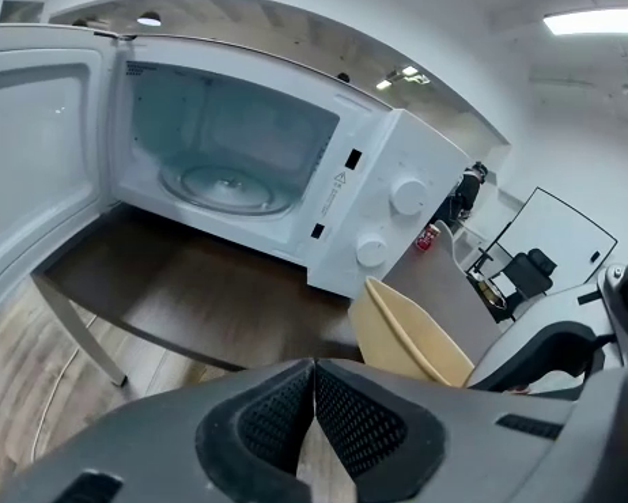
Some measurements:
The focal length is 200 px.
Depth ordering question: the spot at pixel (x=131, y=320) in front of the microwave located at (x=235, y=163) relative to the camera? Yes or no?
yes
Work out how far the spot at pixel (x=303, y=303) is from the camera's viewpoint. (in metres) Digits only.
0.284
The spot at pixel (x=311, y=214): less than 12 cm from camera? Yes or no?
no
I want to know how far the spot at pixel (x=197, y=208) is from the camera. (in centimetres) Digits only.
26.7
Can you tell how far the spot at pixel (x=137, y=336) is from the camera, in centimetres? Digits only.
15.8
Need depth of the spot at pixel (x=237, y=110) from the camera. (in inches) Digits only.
14.9
